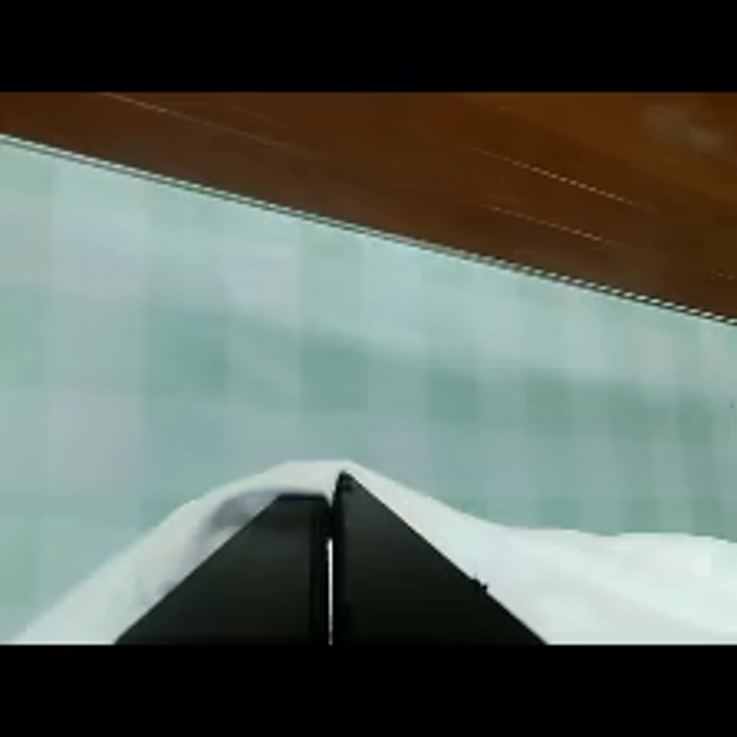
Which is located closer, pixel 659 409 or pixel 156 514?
pixel 156 514

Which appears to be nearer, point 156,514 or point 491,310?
point 156,514

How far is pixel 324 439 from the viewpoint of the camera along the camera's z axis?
1.198ft

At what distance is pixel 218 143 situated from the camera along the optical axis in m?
0.356

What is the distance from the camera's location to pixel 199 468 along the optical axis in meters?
0.327

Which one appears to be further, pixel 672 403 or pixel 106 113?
pixel 672 403

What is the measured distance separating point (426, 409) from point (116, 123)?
0.198 metres

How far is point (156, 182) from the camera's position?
1.133 ft

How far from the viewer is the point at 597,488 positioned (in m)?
0.466

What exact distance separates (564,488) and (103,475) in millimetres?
264

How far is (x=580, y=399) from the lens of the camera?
475mm

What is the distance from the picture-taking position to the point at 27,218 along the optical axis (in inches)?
12.22

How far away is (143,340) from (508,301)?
0.731ft

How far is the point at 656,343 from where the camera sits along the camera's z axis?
0.527 meters

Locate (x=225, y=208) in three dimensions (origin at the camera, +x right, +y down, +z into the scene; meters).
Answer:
(-0.054, -0.079, 0.362)

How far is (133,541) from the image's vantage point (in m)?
0.304

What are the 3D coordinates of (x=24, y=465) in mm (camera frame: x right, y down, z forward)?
(-115, 31, 286)

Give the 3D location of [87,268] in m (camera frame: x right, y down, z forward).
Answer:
(-0.104, -0.046, 0.319)

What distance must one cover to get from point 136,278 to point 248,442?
8.4cm

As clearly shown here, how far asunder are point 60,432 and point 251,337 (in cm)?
9.6

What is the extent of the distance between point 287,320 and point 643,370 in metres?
0.267
